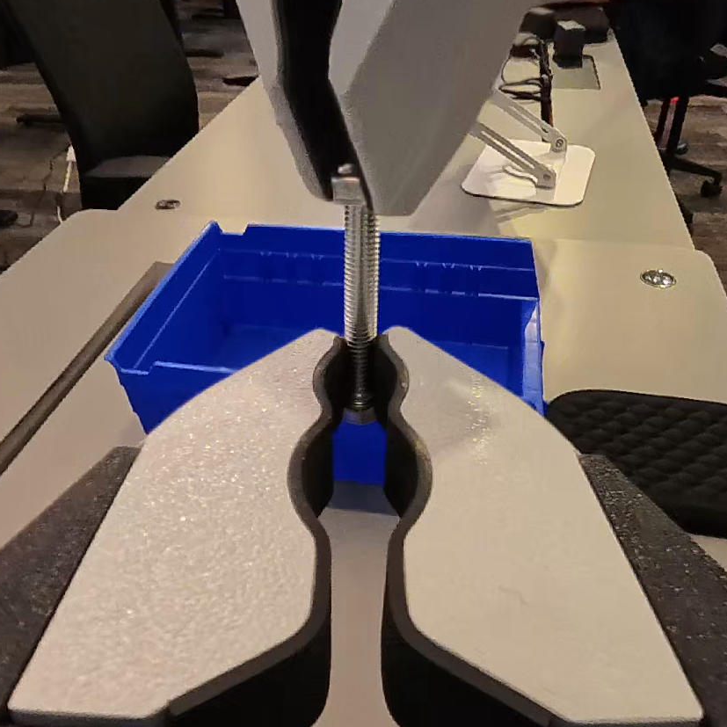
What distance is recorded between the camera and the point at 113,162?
1321mm

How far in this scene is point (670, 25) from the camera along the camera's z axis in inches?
77.18

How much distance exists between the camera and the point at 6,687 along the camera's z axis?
2.54 inches

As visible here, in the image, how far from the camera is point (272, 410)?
0.336 feet

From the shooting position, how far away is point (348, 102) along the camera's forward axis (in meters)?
0.096

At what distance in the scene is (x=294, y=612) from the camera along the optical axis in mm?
72
